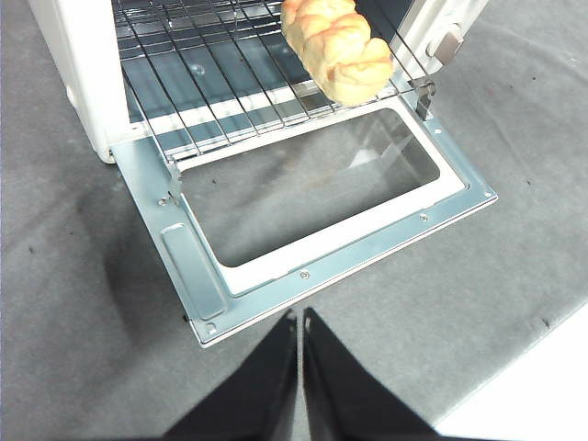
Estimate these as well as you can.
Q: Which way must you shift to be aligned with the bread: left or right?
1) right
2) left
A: 1
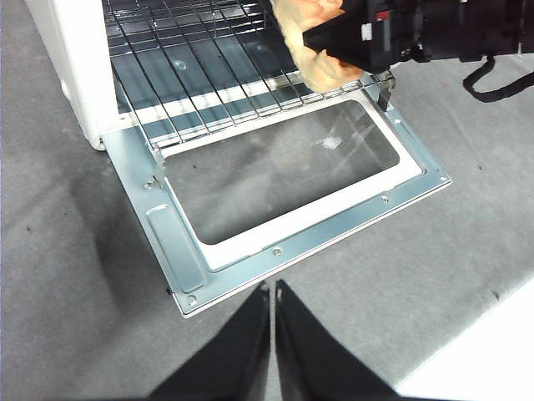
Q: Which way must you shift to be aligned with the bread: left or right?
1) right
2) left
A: 1
